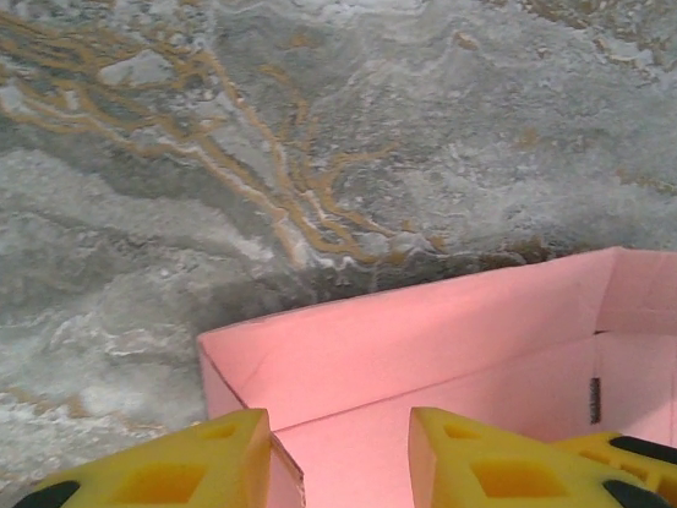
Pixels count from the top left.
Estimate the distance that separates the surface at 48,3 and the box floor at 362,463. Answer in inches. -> 6.0 in
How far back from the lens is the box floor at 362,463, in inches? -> 6.0 in
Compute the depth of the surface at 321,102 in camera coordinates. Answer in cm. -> 13.6 cm
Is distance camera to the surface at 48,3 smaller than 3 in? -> no
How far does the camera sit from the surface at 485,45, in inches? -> 6.0 in
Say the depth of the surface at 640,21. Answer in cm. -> 17.6 cm
